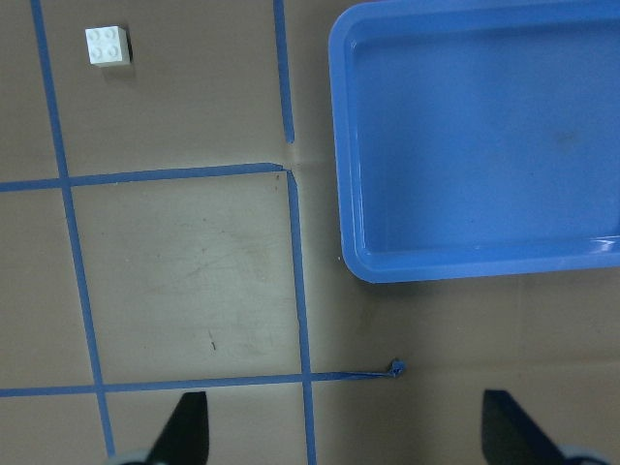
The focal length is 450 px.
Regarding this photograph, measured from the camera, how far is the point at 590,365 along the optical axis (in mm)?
503

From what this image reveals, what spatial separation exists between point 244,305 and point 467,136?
0.296 metres

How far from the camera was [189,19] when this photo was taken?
0.442m

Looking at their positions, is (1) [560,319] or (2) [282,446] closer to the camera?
(1) [560,319]

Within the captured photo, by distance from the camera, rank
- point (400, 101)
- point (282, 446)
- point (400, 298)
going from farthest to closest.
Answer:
point (282, 446)
point (400, 298)
point (400, 101)

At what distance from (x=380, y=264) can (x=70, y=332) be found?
35.6cm

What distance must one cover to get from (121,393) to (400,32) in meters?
0.497

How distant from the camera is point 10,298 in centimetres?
50.2

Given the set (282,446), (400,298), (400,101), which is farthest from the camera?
(282,446)

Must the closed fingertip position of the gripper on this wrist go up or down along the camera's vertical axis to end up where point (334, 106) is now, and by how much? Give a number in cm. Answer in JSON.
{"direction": "up", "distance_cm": 17.9}

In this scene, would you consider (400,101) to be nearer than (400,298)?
Yes

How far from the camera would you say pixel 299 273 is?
489mm

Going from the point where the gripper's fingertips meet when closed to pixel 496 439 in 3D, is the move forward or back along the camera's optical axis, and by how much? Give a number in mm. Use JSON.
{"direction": "back", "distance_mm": 26}

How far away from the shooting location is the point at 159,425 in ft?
1.733

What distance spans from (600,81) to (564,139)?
64 mm

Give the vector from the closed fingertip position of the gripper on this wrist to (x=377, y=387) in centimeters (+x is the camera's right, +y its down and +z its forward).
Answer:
(6.2, 11.8, 35.3)

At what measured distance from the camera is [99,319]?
50.4cm

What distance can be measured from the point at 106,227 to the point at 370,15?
0.344 metres

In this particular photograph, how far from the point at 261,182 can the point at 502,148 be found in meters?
0.250

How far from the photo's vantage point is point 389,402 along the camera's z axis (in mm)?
516

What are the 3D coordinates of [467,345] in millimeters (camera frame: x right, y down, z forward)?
(173, 124, 501)

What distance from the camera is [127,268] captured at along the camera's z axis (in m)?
0.492

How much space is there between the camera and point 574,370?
504mm

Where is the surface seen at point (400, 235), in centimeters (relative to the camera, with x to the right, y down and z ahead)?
(9.4, 0.2, 47.8)

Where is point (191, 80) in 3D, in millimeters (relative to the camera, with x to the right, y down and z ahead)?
(-122, -155, 453)

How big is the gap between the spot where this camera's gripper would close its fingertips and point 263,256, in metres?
0.334

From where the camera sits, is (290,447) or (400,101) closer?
(400,101)
